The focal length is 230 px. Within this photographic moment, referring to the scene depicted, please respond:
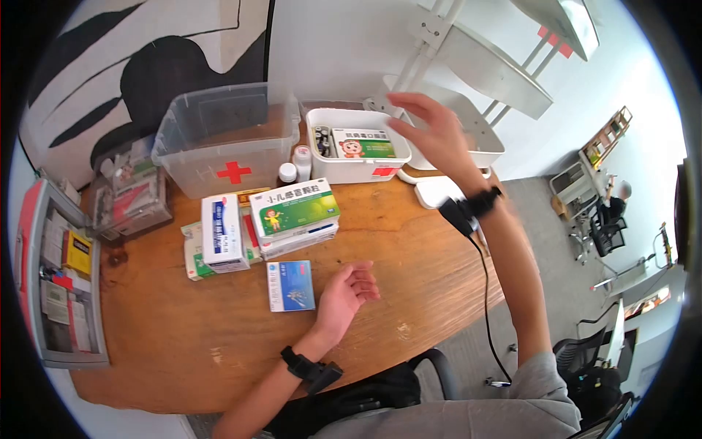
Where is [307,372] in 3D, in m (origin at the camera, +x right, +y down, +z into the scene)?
(-0.071, 0.250, 0.289)

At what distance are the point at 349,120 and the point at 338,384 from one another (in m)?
0.56

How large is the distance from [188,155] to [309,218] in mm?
294

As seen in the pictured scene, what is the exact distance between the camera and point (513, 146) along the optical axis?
138.8cm

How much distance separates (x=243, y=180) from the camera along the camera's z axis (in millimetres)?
409

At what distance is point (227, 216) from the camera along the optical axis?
29.8 centimetres

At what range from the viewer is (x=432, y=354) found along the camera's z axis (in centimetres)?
49.6

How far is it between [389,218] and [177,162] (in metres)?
0.49

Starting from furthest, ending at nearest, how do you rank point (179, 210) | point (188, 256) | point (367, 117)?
1. point (367, 117)
2. point (179, 210)
3. point (188, 256)

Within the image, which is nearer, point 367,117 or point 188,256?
point 188,256

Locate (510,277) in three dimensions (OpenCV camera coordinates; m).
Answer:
(0.245, 0.095, 0.275)

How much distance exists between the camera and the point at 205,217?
284 millimetres

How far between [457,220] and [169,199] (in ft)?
1.77

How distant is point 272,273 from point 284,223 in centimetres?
9.8

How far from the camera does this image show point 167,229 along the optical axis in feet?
1.16

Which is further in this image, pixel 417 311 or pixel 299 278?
pixel 417 311

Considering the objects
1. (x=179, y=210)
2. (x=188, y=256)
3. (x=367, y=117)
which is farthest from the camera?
(x=367, y=117)

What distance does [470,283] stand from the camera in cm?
48.8

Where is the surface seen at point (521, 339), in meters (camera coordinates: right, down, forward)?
(0.273, 0.199, 0.242)

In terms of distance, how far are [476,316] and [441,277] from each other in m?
0.15

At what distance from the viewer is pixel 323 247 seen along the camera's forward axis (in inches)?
17.19

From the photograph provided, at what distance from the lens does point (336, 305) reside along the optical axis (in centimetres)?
32.1
